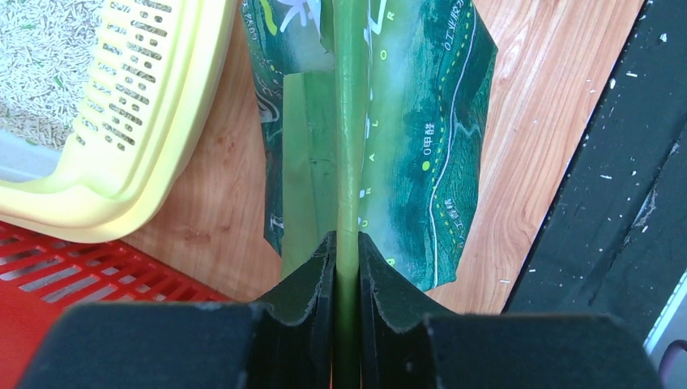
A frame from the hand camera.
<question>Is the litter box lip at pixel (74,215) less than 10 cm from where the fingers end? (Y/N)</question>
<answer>N</answer>
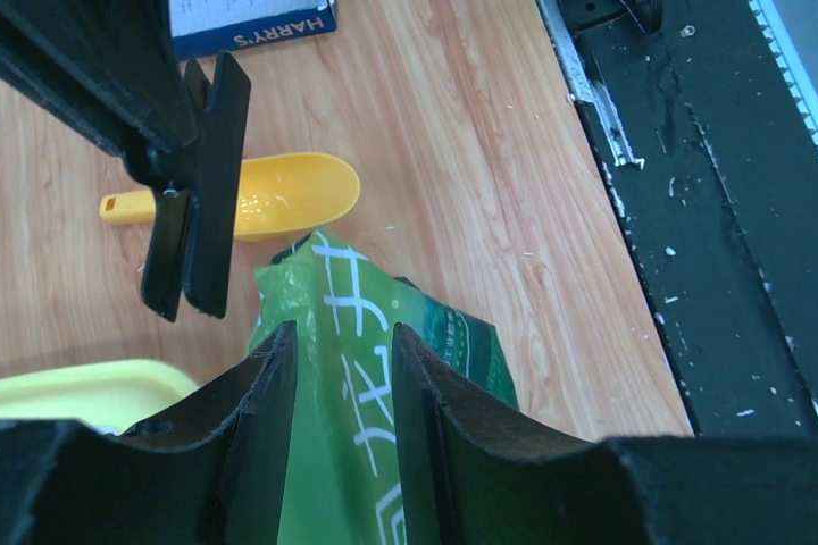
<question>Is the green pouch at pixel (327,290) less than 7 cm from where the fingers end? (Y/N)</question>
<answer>Y</answer>
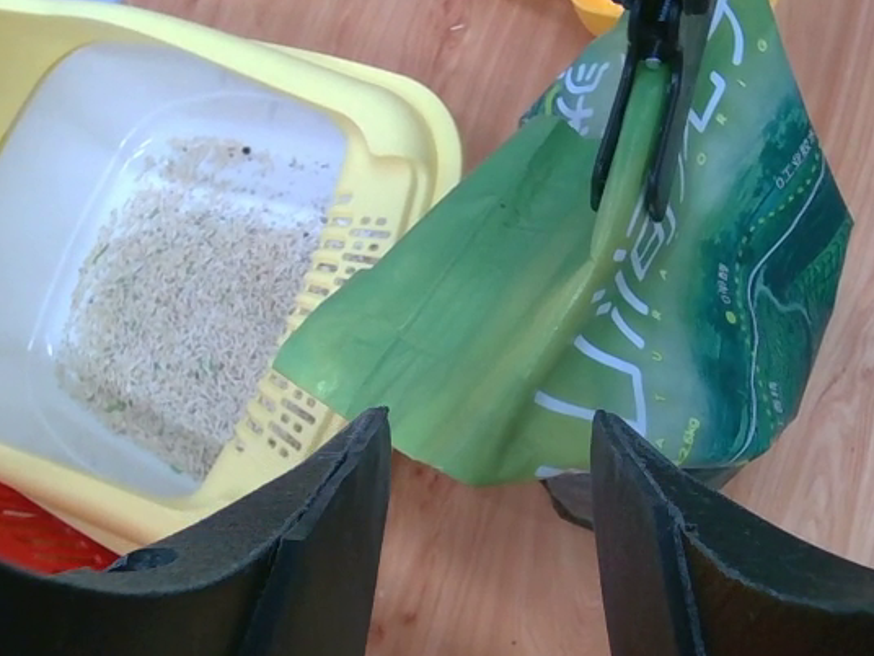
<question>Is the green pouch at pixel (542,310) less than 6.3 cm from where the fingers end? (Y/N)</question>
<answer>Y</answer>
